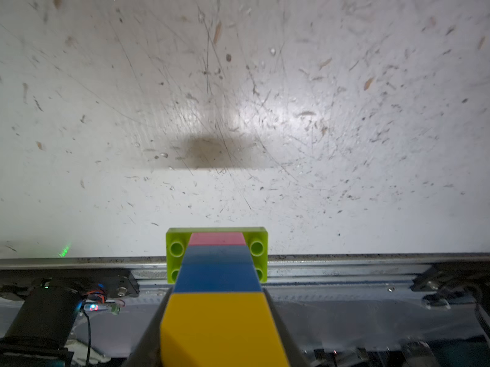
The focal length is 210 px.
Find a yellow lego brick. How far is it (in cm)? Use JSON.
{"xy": [234, 338], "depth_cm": 5.7}
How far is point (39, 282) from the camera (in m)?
0.257
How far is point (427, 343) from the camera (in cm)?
57.7
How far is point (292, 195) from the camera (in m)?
0.185
